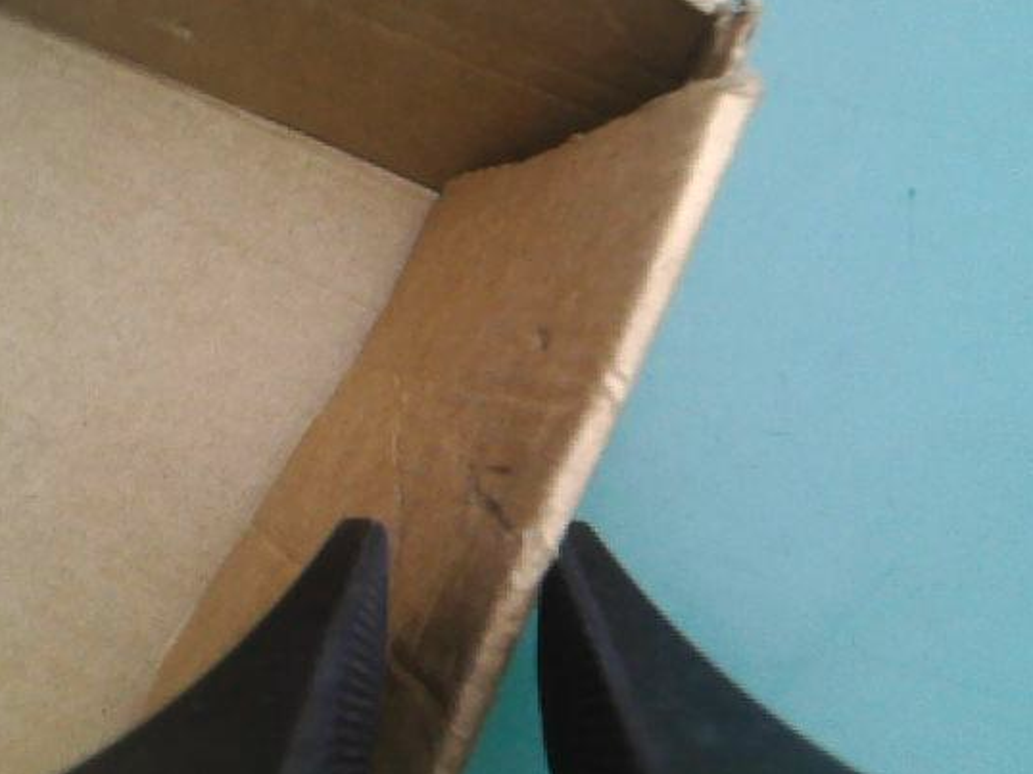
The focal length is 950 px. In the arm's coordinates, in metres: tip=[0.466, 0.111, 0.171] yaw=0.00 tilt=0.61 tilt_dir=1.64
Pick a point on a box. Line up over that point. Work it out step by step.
Box: pixel (256, 235)
Where the gripper would land: (463, 588)
Offset right in the image ≈ -0.052 m
Offset up in the image ≈ 0.078 m
Image right, in the arm's axes = (cos(yaw), sin(yaw)) = (cos(0.00), sin(0.00)) = (1.000, 0.000)
Image up, in the arm's axes = (-sin(yaw), cos(yaw)) = (0.000, 1.000)
Move = offset right × image right + offset up × image up = -0.052 × (1.000, 0.000) + 0.078 × (0.000, 1.000) = (-0.052, 0.078) m
Goal = tip + move = (0.466, 0.111) + (-0.052, 0.078) = (0.414, 0.189) m
Distance to move = √((-0.052)² + 0.078²) = 0.094 m
Lined up before moving (within 0.02 m)? 0.094 ≥ 0.02, so no
